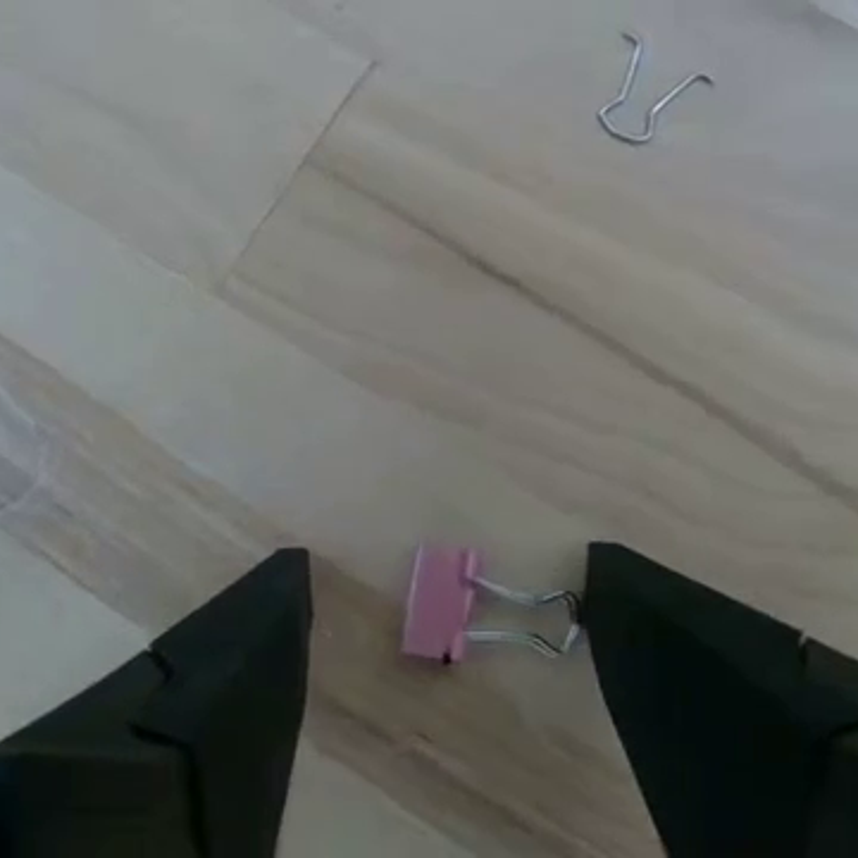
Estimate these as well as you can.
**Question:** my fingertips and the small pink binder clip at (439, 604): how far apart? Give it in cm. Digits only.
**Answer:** 0.6

